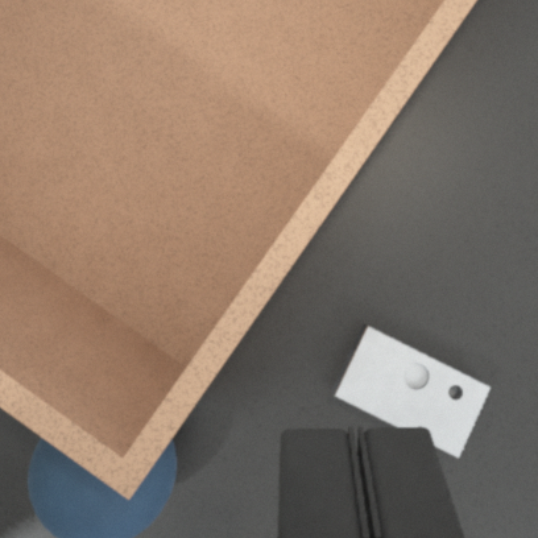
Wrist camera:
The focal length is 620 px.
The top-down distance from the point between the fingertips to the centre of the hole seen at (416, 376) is 59 millimeters.
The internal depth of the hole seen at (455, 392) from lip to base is 11 millimeters.
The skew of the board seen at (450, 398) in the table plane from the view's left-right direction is 27 degrees.
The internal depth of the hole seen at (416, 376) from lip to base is 3 millimeters.
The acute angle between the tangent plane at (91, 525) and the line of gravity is 64 degrees.
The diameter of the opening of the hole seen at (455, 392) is 8 millimeters.
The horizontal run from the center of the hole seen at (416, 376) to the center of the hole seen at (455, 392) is 22 millimeters.
